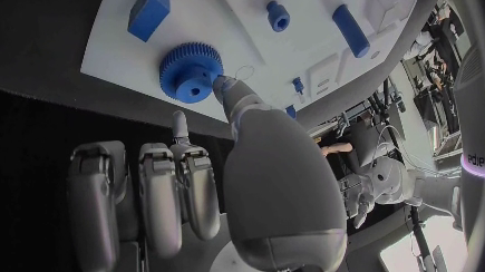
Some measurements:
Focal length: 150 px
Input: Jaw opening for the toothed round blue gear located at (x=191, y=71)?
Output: about 0.055 meters
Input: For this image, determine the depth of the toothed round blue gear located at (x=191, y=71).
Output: about 0.118 meters
